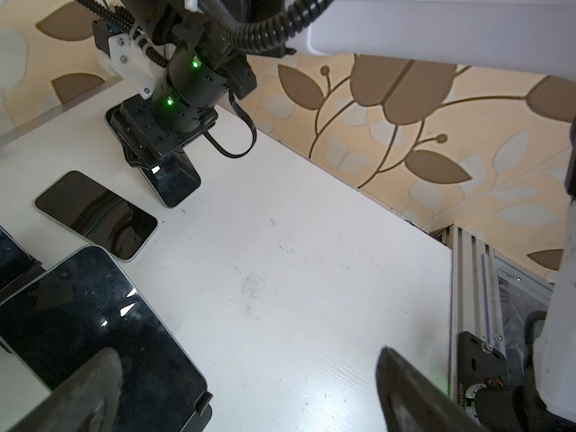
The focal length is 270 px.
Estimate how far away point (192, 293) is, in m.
0.344
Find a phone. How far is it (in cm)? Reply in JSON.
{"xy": [77, 201], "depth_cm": 35.9}
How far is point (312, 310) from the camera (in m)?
0.373
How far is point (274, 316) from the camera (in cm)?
35.5
